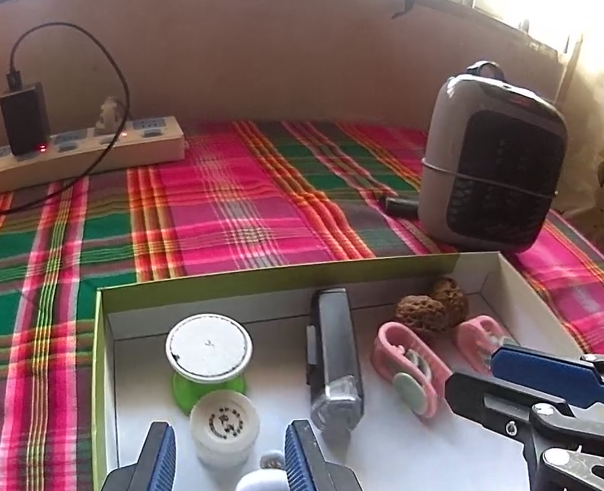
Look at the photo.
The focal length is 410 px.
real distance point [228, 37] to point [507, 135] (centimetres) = 33.3
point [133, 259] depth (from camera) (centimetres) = 24.0
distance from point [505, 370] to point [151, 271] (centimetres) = 20.1
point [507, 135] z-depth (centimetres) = 25.8
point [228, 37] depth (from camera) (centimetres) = 43.8
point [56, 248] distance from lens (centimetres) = 24.2
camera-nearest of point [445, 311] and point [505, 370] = point [505, 370]
